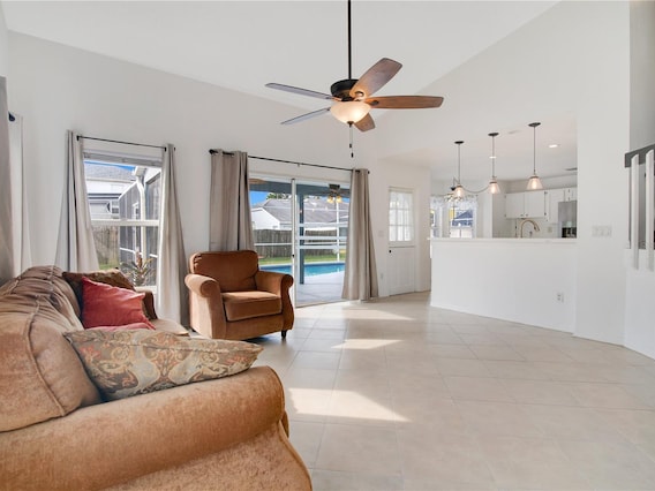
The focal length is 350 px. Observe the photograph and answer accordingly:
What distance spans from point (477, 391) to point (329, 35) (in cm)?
351

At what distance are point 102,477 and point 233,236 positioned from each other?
11.9 feet

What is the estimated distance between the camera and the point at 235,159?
4391mm

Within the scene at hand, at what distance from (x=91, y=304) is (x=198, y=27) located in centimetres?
275

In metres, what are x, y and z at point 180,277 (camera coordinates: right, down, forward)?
(-1.70, 0.37, 4.01)

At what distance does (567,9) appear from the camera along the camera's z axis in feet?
12.5

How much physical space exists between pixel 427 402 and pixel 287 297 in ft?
6.22

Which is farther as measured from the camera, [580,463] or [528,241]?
[528,241]

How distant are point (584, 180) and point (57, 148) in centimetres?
533

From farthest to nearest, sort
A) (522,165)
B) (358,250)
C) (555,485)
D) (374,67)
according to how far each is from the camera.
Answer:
(522,165), (358,250), (374,67), (555,485)

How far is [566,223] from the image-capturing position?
786cm

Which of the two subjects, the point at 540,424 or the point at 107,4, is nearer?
the point at 540,424

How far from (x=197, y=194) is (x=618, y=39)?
15.2ft

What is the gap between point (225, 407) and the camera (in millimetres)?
977

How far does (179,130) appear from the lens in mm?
4102

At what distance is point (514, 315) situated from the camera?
4581mm

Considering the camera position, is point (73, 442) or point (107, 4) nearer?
point (73, 442)

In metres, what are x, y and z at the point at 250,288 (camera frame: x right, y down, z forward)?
(-0.91, 0.51, 4.14)

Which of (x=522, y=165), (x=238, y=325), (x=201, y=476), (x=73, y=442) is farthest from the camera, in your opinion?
(x=522, y=165)

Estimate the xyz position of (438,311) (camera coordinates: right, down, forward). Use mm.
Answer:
(1575, 944, 5106)

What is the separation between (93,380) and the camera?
0.97 metres

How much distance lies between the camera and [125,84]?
3.72 metres

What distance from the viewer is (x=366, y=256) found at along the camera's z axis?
5.78 m
